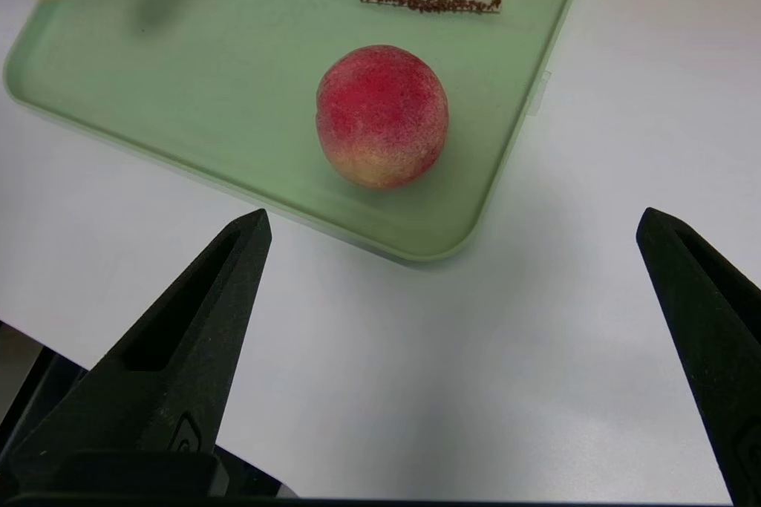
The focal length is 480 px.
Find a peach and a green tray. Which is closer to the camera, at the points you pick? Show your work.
Peach: pixel (381, 120), depth ~ 23.3 cm
Green tray: pixel (177, 61), depth ~ 34.4 cm
Compare the depths: 23.3 < 34.4
Closer: peach
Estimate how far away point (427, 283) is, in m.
0.280
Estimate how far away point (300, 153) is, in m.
0.311
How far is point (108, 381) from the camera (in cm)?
7.1
